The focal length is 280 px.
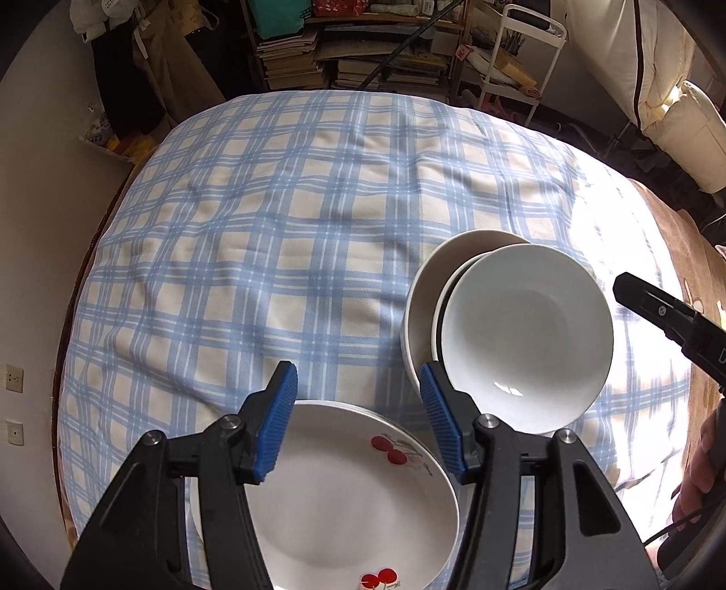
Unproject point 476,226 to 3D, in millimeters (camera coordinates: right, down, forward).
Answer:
(104, -61, 229)

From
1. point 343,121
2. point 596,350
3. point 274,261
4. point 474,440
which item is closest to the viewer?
point 474,440

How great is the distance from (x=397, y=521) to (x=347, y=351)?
0.136m

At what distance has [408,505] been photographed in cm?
15.4

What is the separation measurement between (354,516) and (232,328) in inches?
6.69

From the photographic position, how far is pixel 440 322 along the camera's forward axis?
0.151 meters

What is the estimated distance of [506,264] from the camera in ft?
0.497

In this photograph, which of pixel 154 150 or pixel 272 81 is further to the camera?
pixel 272 81

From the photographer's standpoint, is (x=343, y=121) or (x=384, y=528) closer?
(x=384, y=528)

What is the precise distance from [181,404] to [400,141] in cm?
33.8

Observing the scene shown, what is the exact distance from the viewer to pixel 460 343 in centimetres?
15.2

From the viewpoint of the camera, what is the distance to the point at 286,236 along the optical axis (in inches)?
9.05

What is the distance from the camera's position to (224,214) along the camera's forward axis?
0.789ft

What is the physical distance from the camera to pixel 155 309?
0.205 metres

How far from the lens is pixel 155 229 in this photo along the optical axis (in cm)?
24.2

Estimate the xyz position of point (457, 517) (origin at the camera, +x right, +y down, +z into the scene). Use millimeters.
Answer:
(63, 141, 128)

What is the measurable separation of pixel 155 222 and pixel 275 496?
300 millimetres

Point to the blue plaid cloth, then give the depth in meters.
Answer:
(282, 236), 0.229 meters

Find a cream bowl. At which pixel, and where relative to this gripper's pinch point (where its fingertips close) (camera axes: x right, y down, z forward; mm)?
(426, 290), offset (40, -38, 30)
